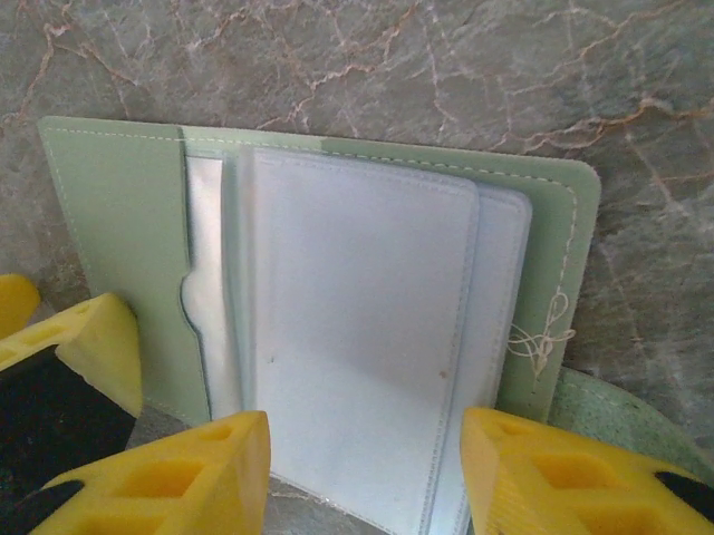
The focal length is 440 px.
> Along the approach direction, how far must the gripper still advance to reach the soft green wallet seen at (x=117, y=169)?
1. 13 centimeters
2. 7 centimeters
2
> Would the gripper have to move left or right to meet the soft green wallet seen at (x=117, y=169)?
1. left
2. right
1
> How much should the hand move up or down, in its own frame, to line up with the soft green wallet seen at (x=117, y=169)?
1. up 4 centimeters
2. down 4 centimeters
1
